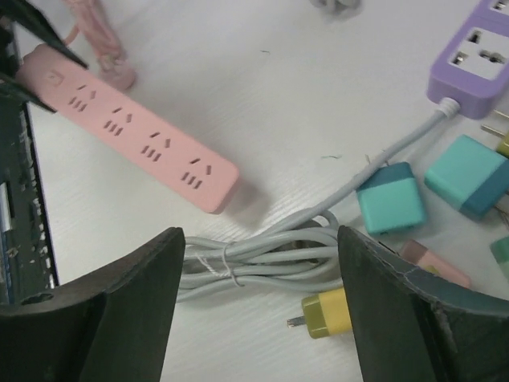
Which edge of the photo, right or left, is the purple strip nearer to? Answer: Right.
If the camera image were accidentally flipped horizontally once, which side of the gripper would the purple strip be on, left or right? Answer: Left.
